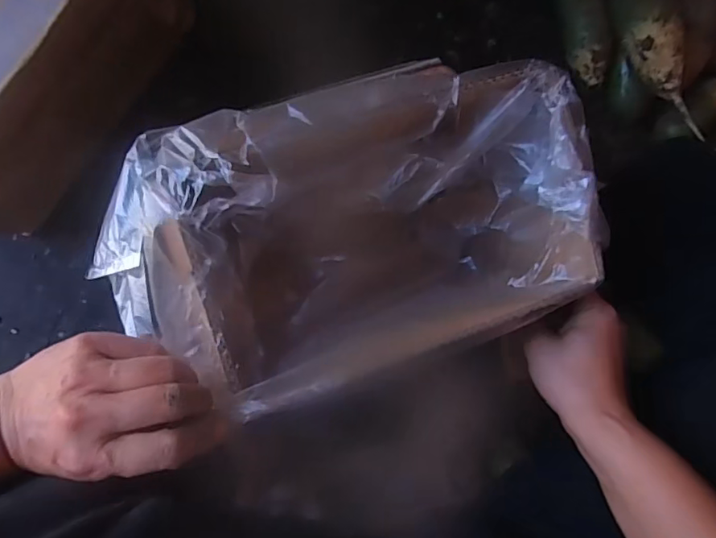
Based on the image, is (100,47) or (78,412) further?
(100,47)

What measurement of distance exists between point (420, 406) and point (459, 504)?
8.4 cm

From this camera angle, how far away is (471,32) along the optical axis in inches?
26.93

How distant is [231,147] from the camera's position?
0.27 meters

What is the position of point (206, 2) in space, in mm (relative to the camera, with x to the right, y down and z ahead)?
(-177, -309, 593)

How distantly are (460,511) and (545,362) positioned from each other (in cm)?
15.9

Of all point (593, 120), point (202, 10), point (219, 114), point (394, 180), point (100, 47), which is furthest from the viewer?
point (593, 120)

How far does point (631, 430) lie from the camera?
327mm

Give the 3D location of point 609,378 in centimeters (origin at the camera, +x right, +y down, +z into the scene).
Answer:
(16.4, 7.2, 34.6)

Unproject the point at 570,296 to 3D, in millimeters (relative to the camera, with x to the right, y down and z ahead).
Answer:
(135, 17, 335)

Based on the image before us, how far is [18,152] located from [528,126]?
1.336 feet

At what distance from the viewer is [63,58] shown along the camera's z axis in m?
0.39

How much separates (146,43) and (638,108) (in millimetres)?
627

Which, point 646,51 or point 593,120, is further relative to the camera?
point 593,120

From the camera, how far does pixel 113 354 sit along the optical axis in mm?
270

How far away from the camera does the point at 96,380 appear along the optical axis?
258mm

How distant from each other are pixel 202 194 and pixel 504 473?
32.4 cm

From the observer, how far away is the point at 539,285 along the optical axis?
13.43 inches

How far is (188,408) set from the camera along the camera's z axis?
0.28 m

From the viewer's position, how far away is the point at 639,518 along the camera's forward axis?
1.038 feet

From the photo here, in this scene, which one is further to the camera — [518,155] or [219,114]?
[518,155]

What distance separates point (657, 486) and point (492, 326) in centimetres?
13.0

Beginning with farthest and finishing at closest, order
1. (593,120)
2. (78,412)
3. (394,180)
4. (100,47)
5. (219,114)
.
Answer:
(593,120) → (100,47) → (394,180) → (219,114) → (78,412)
